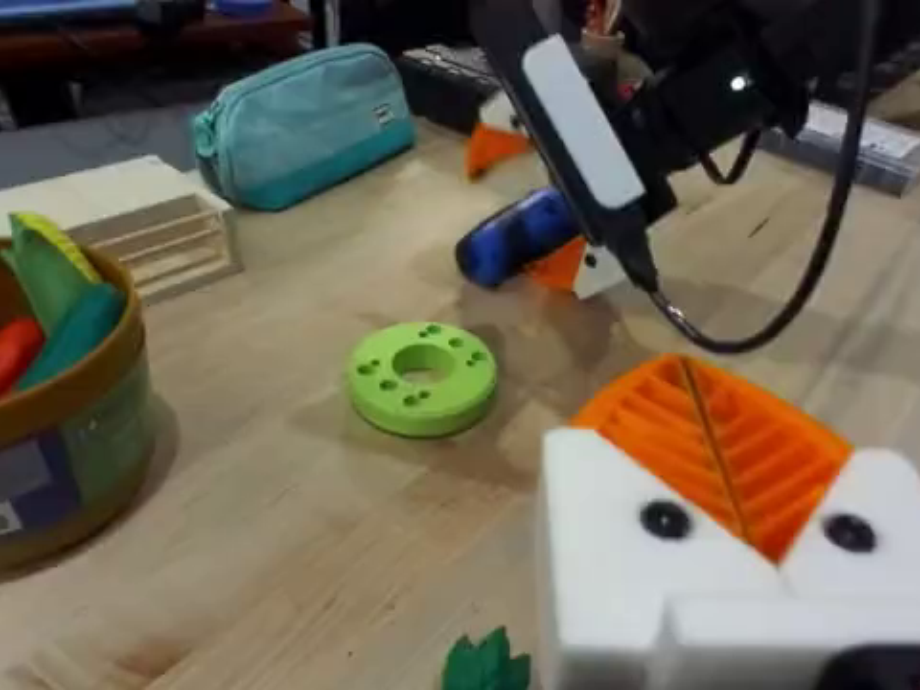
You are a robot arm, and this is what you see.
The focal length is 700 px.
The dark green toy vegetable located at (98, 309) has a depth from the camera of 299 mm.
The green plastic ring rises 21 mm from the work surface.
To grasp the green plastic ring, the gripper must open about 85 mm.
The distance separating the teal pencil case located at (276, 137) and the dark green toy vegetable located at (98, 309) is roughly 317 mm.
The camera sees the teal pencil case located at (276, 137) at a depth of 573 mm.
